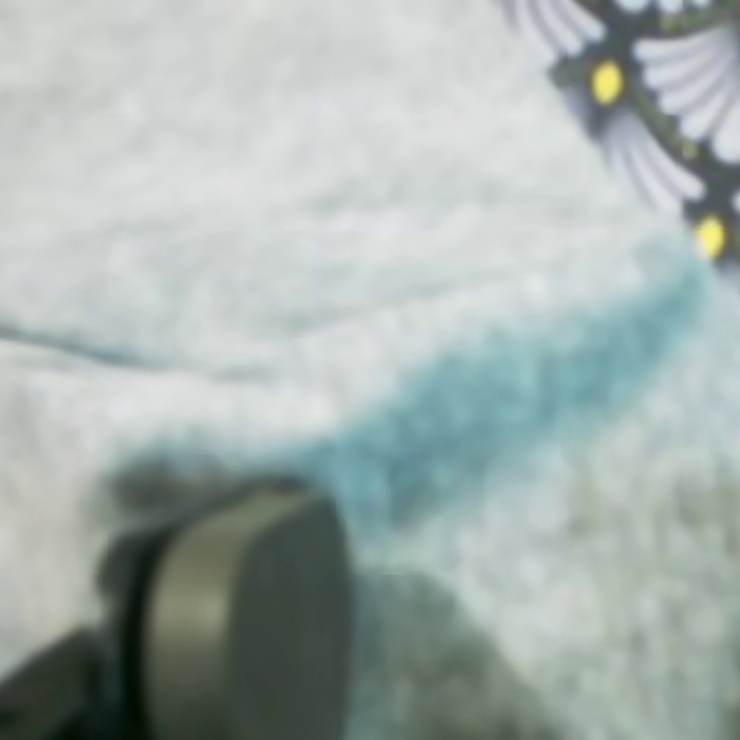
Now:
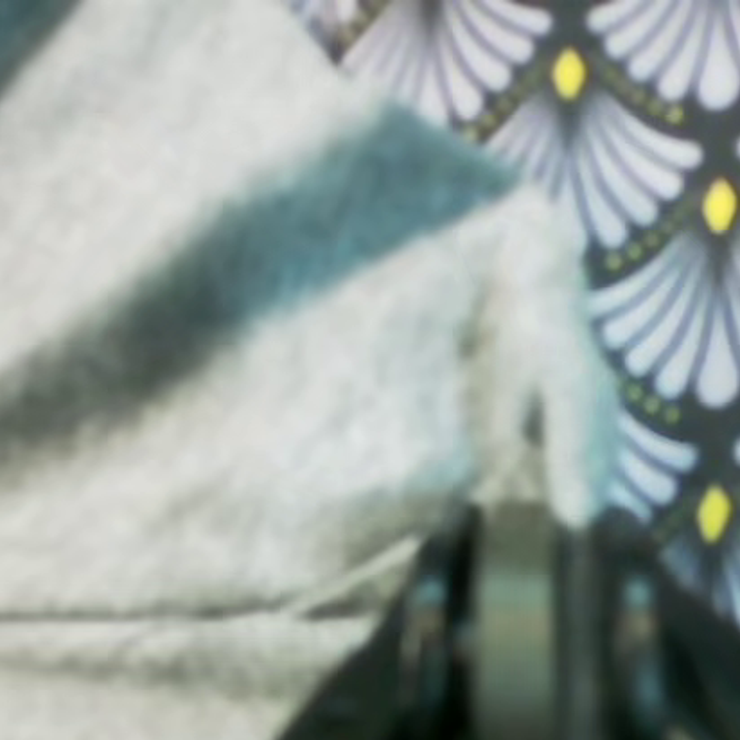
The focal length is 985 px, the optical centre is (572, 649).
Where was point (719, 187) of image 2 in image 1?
out of view
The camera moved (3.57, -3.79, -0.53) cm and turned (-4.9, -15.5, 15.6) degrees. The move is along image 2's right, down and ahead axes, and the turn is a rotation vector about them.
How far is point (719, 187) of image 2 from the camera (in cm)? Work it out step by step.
In image 1: out of view, so can't triangulate
Depth by eye ≈ 12.3 cm
